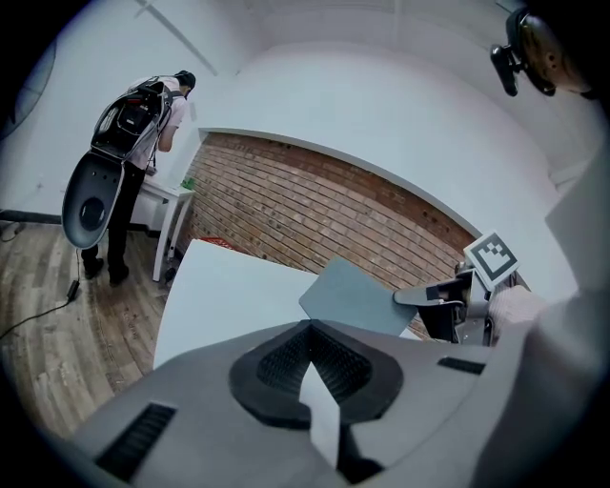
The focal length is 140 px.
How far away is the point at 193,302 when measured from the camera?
0.605ft

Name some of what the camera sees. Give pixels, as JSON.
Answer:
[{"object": "tilted cover", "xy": [347, 296]}]

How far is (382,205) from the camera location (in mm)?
815

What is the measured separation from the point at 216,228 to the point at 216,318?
1167 mm

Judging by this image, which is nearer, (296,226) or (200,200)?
(296,226)

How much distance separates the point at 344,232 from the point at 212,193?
122.4 cm

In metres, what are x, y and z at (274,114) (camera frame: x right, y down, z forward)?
(-0.243, -1.011, 0.877)

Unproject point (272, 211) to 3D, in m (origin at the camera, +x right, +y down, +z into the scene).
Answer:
(-0.244, -0.243, 0.996)

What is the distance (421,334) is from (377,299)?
956 millimetres

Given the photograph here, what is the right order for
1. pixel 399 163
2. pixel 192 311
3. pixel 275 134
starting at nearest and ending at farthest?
pixel 192 311 → pixel 399 163 → pixel 275 134

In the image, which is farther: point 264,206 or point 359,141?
point 264,206

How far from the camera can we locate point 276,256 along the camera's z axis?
0.972 m

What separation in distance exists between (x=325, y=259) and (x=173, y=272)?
133.9cm

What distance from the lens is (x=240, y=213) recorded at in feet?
3.498

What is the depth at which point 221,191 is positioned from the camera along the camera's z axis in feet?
3.728

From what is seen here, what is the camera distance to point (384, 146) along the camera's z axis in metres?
0.685

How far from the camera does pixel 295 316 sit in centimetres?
29.8

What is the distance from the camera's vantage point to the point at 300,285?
477mm
